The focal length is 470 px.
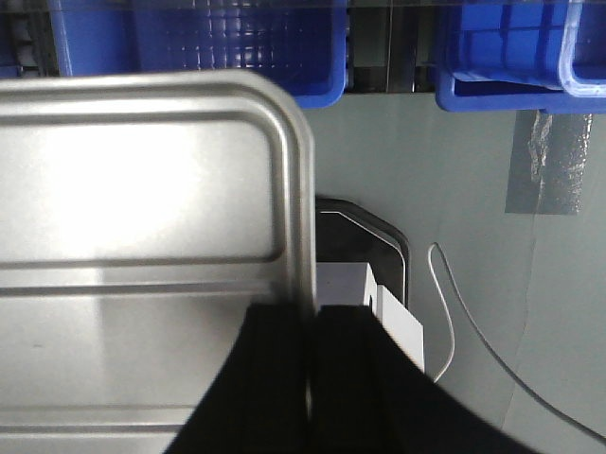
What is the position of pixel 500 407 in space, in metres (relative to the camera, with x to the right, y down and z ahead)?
(0.518, 0.519, 1.234)

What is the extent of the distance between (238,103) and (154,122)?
0.020m

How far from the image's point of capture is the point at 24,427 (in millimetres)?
150

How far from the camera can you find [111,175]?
0.112 meters

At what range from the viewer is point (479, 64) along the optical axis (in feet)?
1.555

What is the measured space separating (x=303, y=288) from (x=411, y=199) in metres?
0.913

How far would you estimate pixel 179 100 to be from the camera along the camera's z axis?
11.0 cm

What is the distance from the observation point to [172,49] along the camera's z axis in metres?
0.763

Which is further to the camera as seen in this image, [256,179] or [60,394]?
[60,394]

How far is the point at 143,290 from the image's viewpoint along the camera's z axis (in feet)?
0.423

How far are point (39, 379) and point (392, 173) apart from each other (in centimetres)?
91.7

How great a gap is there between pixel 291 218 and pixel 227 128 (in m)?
0.027

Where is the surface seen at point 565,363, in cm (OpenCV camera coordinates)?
(62.0, 36.3, 111.0)

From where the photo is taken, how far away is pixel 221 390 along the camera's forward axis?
83mm

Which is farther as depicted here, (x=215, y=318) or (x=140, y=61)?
(x=140, y=61)

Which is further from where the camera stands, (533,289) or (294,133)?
(533,289)

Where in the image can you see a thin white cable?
[450, 323]

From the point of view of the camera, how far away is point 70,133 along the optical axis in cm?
11.4
